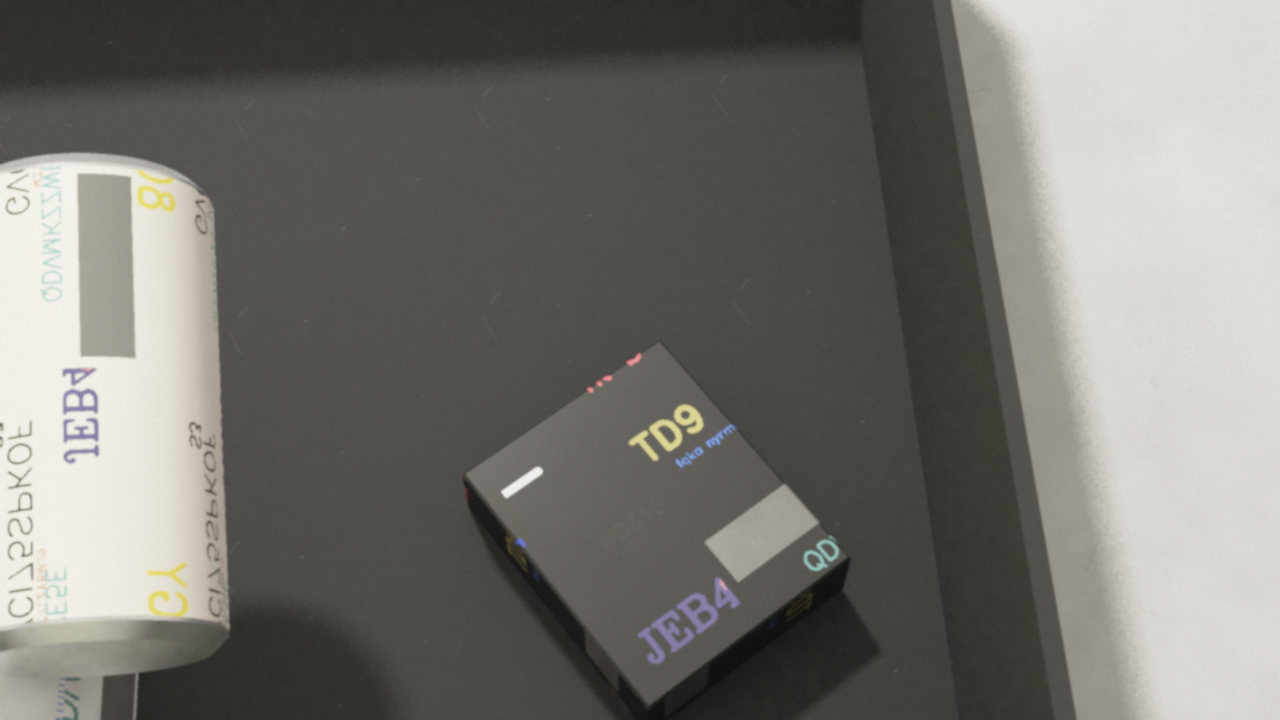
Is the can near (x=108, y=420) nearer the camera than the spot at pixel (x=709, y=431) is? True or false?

True.

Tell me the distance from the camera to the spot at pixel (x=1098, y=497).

605 millimetres.

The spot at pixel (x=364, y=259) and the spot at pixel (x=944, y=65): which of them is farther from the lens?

The spot at pixel (x=364, y=259).

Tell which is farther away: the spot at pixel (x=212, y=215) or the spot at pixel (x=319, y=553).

The spot at pixel (x=319, y=553).

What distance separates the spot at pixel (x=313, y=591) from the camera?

587 millimetres.

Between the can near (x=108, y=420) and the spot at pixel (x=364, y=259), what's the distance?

193 millimetres.

